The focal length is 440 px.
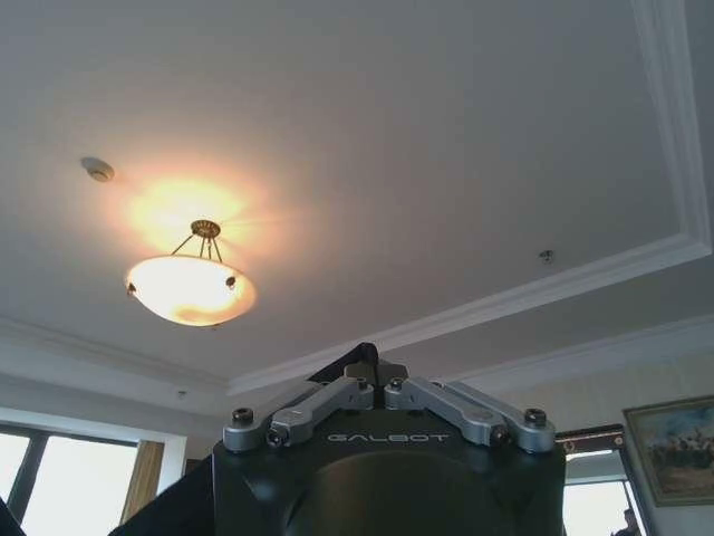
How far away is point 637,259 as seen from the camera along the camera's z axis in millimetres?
2275

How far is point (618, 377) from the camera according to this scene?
298.4 centimetres

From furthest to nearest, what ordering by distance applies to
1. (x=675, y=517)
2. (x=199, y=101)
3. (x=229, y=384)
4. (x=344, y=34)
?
1. (x=229, y=384)
2. (x=675, y=517)
3. (x=199, y=101)
4. (x=344, y=34)

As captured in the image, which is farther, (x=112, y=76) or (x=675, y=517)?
(x=675, y=517)

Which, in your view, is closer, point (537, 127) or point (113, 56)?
point (113, 56)

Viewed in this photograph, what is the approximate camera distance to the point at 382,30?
132.0 cm

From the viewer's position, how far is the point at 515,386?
332.8 centimetres

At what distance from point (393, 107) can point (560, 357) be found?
2.449 metres

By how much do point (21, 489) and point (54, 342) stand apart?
175.7 centimetres

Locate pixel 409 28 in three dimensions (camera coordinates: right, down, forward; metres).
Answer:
(0.175, -0.733, 1.314)

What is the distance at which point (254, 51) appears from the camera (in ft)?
4.475

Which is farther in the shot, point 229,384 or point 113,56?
point 229,384

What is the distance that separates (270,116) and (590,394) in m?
2.854

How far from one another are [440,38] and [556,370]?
2.646 m

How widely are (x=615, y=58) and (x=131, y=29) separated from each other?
1525mm

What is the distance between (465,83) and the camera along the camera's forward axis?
4.806 feet

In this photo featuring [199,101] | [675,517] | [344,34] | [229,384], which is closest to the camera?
[344,34]

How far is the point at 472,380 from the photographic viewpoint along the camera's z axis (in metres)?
3.566

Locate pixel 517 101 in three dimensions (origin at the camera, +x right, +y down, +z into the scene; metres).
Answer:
(0.580, -0.597, 1.530)

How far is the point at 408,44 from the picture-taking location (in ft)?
4.432

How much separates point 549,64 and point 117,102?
145.6 centimetres

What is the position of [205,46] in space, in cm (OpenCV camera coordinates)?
(-45.4, -69.6, 134.5)

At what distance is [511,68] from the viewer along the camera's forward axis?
4.687ft
